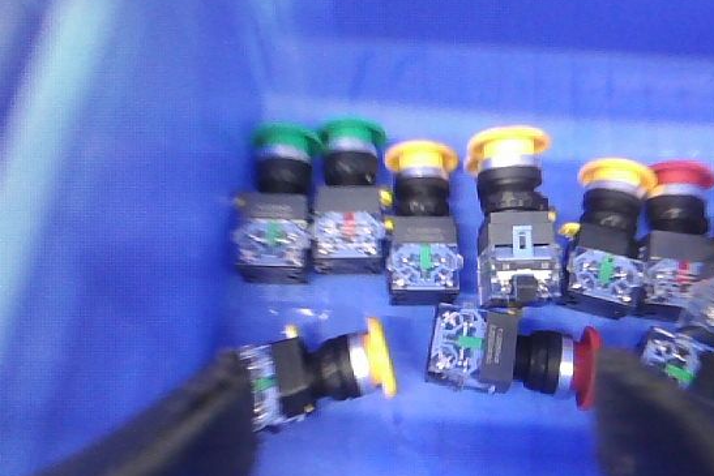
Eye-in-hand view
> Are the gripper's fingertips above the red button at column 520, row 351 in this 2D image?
no
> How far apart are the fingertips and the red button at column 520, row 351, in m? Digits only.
0.17
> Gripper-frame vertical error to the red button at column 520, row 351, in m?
down 0.07
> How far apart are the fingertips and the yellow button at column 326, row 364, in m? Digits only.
0.16
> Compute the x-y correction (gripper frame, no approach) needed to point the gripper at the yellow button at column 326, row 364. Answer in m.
left 0.04; down 0.07
